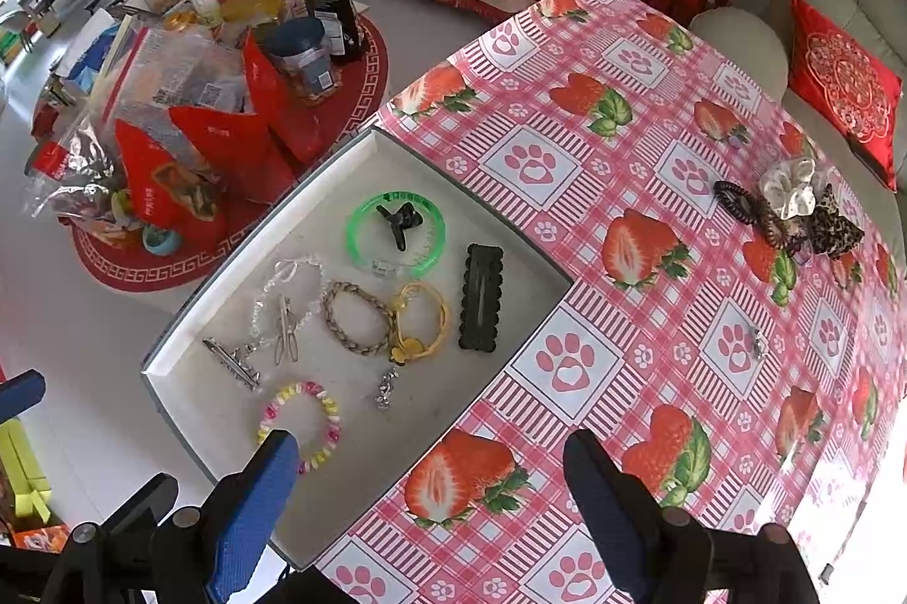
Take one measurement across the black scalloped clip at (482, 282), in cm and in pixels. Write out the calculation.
Physical size ≈ 7.8 cm
Edge pixels: (476, 349), (486, 246)
Size in the image = sqrt((486 - 476)^2 + (349 - 246)^2) = 103 px
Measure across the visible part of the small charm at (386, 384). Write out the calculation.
Physical size ≈ 3.3 cm
Edge pixels: (379, 410), (391, 367)
Size in the image = sqrt((391 - 379)^2 + (410 - 367)^2) = 45 px
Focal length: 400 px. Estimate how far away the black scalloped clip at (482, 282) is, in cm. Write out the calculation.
Depth = focal length * physical size / size in the image = 400 * 7.8 / 103 = 30.3 cm
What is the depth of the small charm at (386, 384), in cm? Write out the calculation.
Depth = focal length * physical size / size in the image = 400 * 3.3 / 45 = 29.3 cm
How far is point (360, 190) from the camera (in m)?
0.321
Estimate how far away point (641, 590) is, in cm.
6.1
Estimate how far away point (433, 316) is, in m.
0.296
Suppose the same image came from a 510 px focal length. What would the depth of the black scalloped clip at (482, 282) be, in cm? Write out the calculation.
Depth = focal length * physical size / size in the image = 510 * 7.8 / 103 = 38.6 cm
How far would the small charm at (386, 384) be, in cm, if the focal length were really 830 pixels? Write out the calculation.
Depth = focal length * physical size / size in the image = 830 * 3.3 / 45 = 60.9 cm
